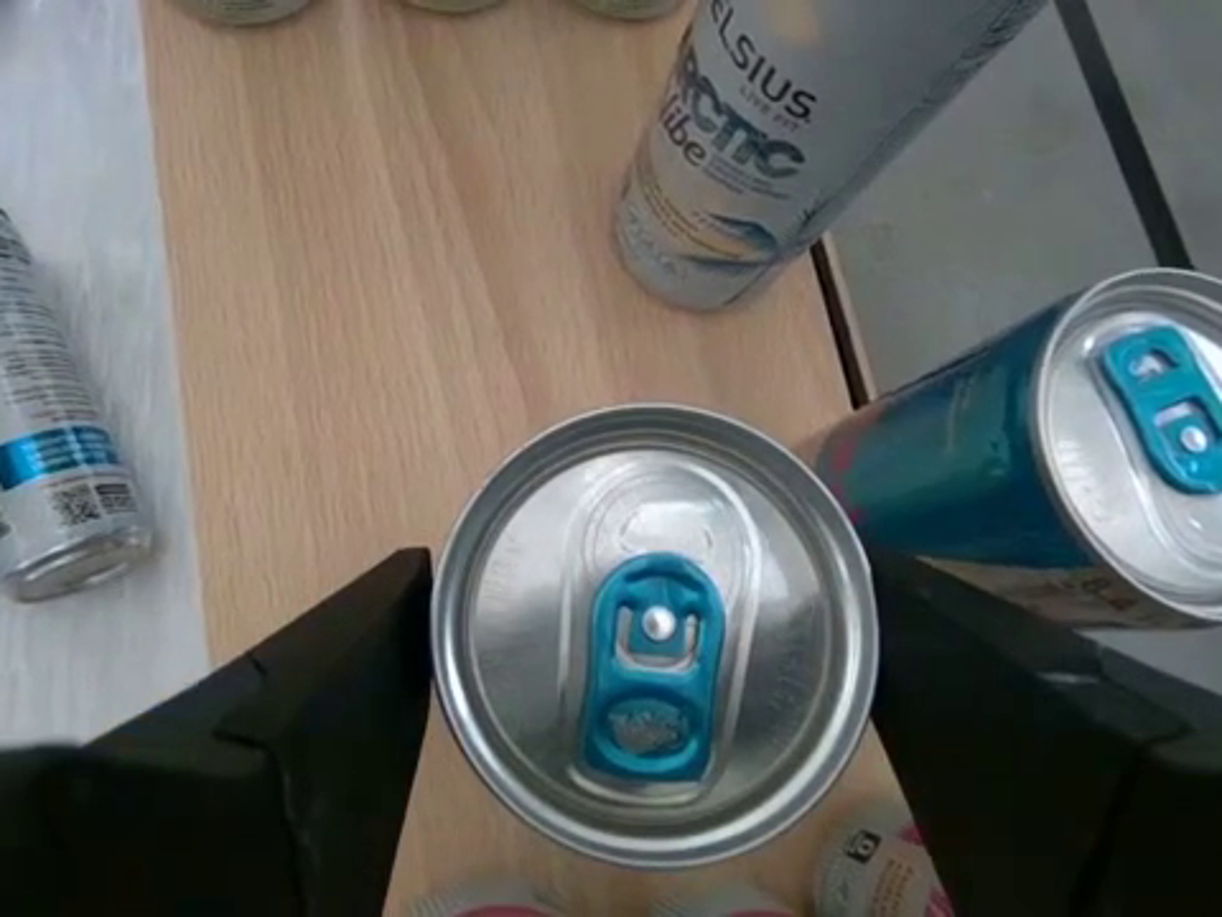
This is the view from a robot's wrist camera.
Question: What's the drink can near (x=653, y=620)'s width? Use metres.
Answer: 0.051 m

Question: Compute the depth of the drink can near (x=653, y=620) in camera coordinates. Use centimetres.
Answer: 9.5 cm

